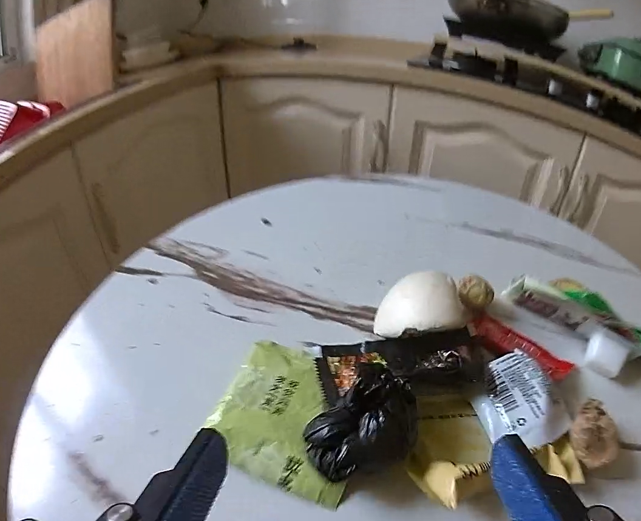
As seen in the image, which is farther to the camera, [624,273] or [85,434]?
[624,273]

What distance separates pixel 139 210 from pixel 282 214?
460mm

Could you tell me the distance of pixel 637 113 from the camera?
27.52 inches

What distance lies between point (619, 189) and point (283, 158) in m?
0.88

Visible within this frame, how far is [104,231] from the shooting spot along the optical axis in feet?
1.96

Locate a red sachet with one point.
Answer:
(521, 341)

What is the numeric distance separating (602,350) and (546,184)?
0.74 metres

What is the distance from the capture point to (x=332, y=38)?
1.27 meters

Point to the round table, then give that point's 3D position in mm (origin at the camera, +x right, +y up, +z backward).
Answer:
(125, 336), at (-136, -46, -233)

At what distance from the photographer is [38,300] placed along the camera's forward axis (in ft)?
1.55

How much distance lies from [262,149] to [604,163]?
88.7 cm

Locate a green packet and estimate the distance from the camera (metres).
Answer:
(265, 402), 0.186 metres

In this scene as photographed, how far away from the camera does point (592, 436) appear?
0.14m

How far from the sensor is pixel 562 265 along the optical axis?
0.966 feet

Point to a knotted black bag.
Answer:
(363, 434)

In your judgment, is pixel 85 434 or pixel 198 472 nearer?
pixel 198 472

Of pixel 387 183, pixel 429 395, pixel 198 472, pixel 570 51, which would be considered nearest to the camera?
pixel 198 472

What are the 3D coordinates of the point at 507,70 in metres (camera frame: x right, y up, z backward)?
(0.457, 0.521, -0.804)

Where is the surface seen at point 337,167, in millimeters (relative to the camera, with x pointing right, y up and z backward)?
(40, 247, -980)

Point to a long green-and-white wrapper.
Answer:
(587, 315)

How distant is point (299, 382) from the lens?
19.6 cm

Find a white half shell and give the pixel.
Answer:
[422, 306]

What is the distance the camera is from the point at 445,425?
174 millimetres
